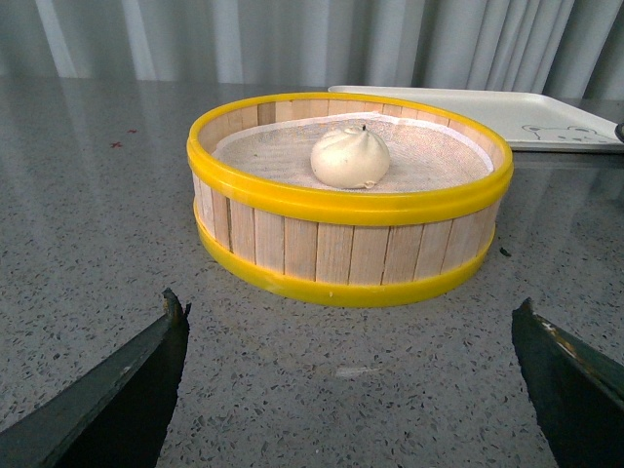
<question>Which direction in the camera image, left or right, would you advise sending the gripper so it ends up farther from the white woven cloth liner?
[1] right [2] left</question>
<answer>[1]</answer>
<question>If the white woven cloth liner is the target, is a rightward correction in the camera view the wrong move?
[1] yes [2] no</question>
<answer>[1]</answer>
